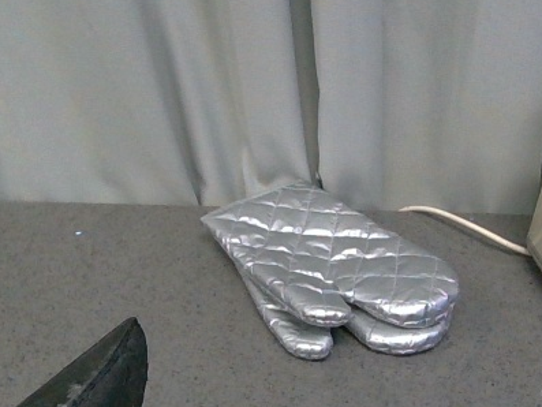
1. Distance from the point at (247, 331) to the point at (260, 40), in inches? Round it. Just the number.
12
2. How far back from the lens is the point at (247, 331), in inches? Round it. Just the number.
20
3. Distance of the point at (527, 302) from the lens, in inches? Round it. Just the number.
21
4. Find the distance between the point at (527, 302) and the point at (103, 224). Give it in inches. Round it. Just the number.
19
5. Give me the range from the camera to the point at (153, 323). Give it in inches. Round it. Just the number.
20
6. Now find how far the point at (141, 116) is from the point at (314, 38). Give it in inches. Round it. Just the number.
9
